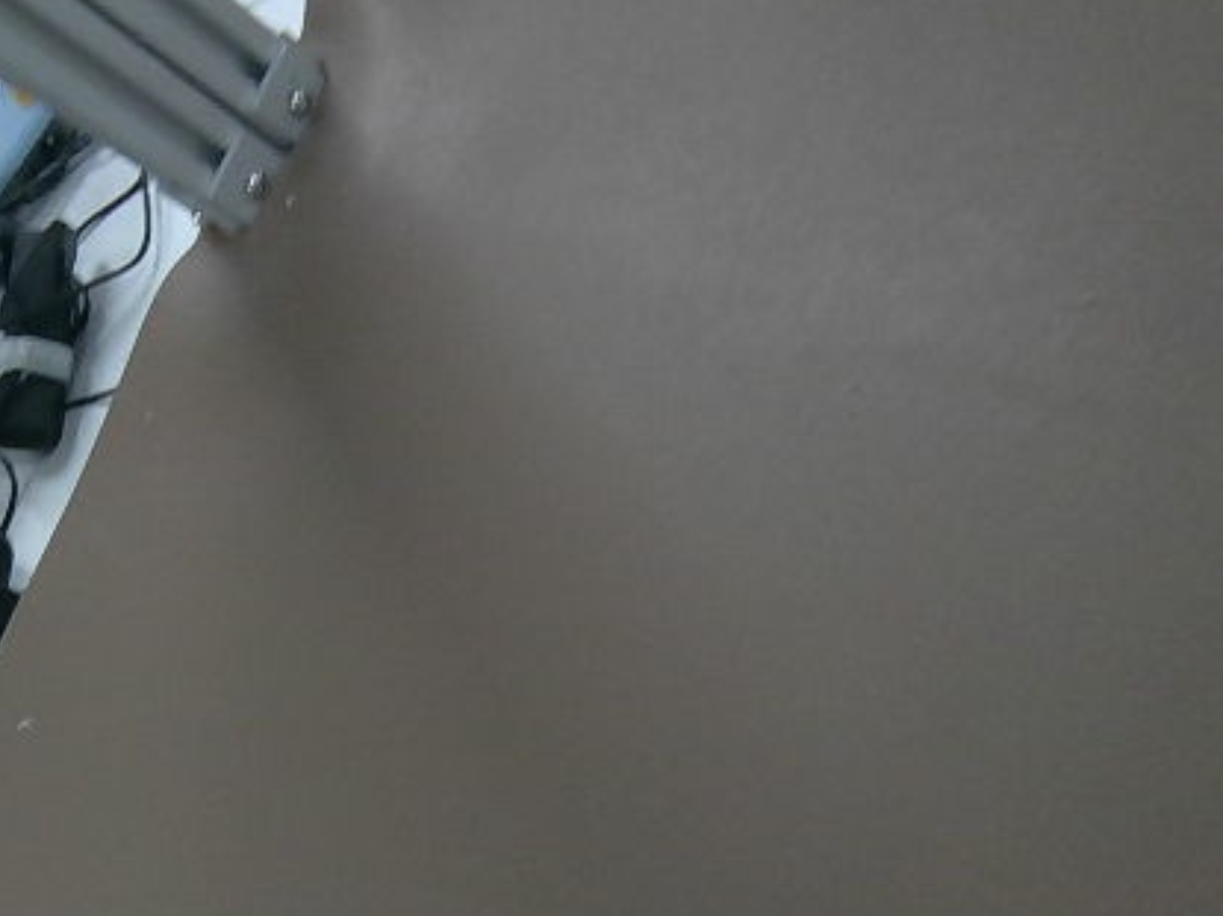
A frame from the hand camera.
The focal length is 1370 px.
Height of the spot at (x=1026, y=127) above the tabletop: 0 mm
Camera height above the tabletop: 313 mm
